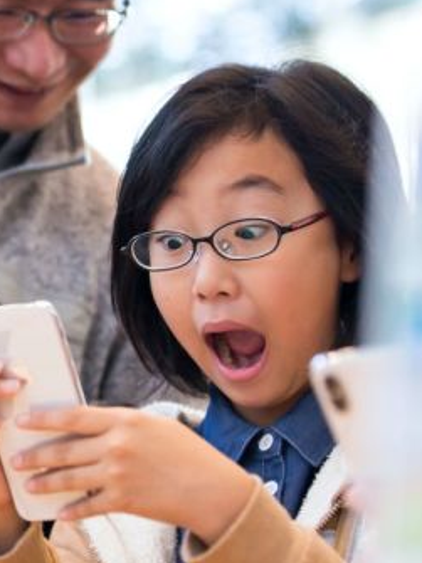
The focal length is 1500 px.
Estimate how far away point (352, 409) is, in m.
0.921
